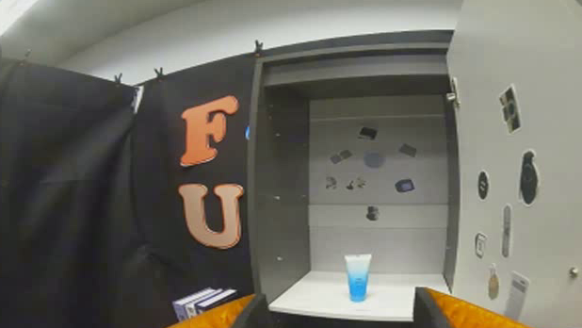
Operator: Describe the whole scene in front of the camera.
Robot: A grey cabinet stands open, with a blue and white tube on its bottom surface and various stickers on its back panel and door. To the left, black fabric hangs with large orange letters on it, and a few book-like items sit below. Parts of the gripper, with orange areas, show along the bottom edge.
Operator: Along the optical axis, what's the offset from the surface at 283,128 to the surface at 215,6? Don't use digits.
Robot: one hundred twenty-seven centimetres
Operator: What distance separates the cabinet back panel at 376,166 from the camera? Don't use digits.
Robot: eighty-three centimetres
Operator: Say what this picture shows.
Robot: A robot gripper's view of an open, sticker-covered cabinet holding a single blue and white tube, beside a black curtain with orange letters.
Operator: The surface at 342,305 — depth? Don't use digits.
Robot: sixty-two centimetres
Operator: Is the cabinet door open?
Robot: Yes, it is open.
